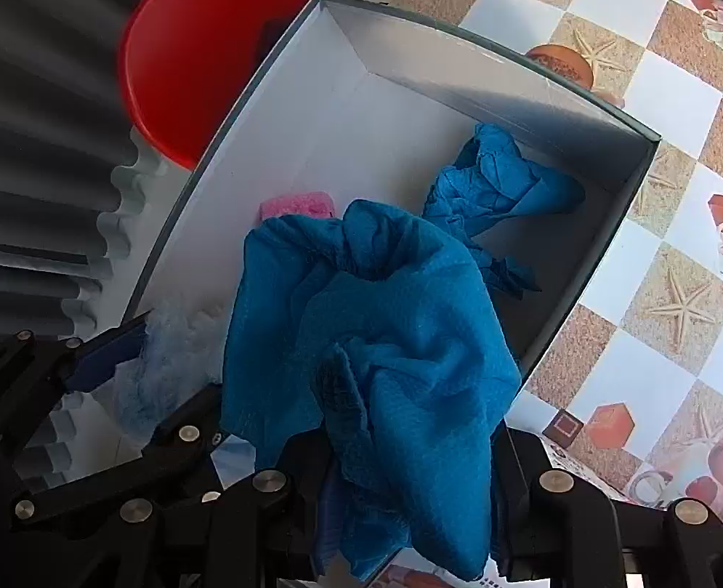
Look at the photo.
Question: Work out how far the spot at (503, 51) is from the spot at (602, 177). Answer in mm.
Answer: 103

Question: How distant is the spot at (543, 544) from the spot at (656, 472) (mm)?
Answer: 235

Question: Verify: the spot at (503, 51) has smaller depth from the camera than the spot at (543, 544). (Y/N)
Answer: N

